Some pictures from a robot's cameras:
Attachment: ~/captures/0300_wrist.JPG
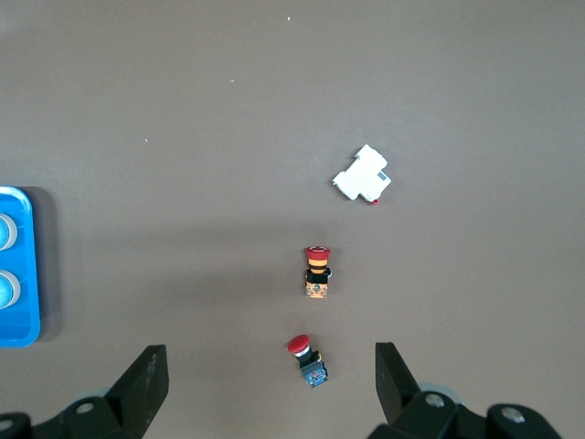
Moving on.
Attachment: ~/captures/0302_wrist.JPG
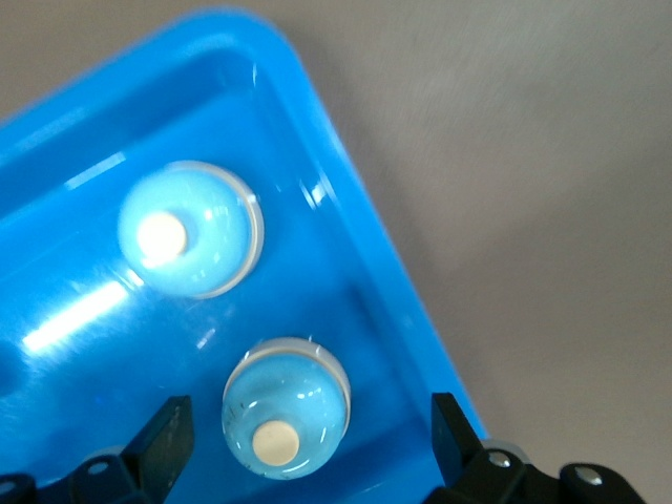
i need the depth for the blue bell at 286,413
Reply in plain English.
The depth at the blue bell at 286,413 is 17.5 cm.
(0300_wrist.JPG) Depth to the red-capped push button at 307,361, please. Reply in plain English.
Seen from the camera, the red-capped push button at 307,361 lies at a depth of 57.6 cm.
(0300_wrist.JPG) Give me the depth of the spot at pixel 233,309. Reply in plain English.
Seen from the camera, the spot at pixel 233,309 lies at a depth of 59.3 cm.
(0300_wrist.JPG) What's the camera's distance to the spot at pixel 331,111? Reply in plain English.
From the lens, the spot at pixel 331,111 is about 55.4 cm away.
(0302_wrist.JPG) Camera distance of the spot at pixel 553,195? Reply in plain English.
The spot at pixel 553,195 sits 20.0 cm from the camera.
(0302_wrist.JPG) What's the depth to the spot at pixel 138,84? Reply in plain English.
Relative to the camera, the spot at pixel 138,84 sits at a depth of 16.6 cm.
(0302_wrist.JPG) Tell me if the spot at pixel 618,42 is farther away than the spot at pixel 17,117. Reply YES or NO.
YES
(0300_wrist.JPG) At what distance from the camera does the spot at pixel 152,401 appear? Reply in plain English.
The camera sees the spot at pixel 152,401 at a depth of 13.3 cm.
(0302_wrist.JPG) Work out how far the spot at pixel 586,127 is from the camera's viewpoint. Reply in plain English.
The depth at the spot at pixel 586,127 is 19.5 cm.
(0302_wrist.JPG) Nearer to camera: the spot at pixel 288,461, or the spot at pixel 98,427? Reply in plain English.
The nearer to the camera, of the spot at pixel 288,461 and the spot at pixel 98,427, is the spot at pixel 288,461.
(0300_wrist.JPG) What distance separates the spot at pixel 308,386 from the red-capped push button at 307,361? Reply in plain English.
The direct distance between the spot at pixel 308,386 and the red-capped push button at 307,361 works out to 6.1 cm.
